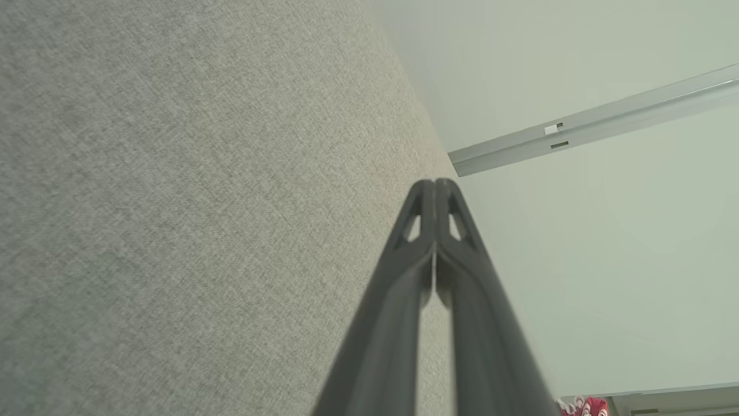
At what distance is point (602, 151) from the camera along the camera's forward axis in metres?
0.703

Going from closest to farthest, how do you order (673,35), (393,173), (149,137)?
(149,137)
(393,173)
(673,35)

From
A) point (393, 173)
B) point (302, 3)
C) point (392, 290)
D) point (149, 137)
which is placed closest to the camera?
point (392, 290)

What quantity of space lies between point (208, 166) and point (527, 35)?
2.033ft

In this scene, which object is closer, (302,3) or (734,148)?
(302,3)

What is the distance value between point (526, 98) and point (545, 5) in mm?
169

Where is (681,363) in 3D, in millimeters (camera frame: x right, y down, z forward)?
(889, 452, 1018)

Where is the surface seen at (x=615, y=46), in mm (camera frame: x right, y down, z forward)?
(414, -271, 574)

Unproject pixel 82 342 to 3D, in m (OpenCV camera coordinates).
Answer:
(-0.090, 0.042, 0.135)

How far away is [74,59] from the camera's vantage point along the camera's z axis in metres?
0.143

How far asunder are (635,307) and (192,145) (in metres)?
1.123

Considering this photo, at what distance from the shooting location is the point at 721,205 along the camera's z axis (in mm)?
671

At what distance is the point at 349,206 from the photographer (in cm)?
25.7

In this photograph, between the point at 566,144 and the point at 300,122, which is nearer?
the point at 300,122

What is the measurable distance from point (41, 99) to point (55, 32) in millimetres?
27

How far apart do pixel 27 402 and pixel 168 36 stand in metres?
0.142

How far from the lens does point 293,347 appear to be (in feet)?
0.657

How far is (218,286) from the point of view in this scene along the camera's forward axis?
0.574 ft

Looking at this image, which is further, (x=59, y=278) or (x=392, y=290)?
(x=59, y=278)

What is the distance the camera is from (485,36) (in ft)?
2.085

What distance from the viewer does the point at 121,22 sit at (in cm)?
15.9

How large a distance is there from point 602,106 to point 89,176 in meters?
0.750

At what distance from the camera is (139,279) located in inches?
5.95
